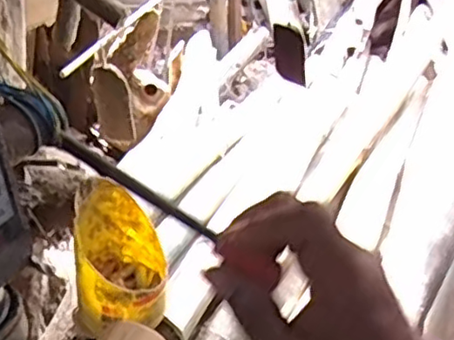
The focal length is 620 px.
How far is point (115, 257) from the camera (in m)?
0.59
